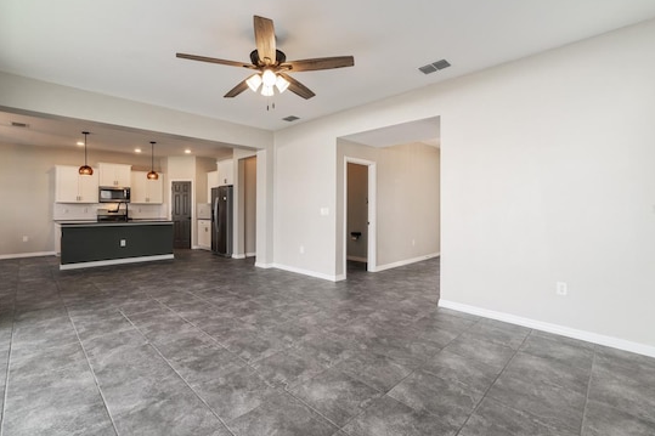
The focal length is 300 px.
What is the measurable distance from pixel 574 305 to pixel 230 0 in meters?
4.15

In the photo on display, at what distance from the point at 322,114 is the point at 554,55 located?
3137 mm

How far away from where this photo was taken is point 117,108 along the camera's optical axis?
409cm

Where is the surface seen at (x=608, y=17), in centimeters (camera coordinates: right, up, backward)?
(237, 172, -268)

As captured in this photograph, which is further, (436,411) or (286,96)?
(286,96)

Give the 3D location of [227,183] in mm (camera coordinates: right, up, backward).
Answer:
(-2608, 895, -7569)

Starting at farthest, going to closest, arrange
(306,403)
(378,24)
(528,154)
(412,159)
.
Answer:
(412,159), (528,154), (378,24), (306,403)

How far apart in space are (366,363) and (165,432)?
1.46 metres

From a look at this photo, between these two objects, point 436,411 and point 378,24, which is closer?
point 436,411

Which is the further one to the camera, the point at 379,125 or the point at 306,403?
the point at 379,125

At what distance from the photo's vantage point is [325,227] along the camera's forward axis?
5.33 metres

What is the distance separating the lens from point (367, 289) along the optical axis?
4.71 meters

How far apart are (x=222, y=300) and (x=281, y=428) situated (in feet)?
8.33

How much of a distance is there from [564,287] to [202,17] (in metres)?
4.22

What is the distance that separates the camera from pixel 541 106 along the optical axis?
10.7 ft

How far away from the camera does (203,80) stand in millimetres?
3610

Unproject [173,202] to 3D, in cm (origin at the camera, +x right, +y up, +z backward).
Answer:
(-488, 51, -909)

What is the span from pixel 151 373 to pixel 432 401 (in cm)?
199

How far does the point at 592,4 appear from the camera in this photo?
8.17ft

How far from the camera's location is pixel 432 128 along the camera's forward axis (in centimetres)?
452

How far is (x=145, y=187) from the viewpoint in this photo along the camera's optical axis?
340 inches

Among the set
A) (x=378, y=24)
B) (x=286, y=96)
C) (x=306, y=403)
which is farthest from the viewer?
(x=286, y=96)

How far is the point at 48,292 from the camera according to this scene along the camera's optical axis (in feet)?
13.7
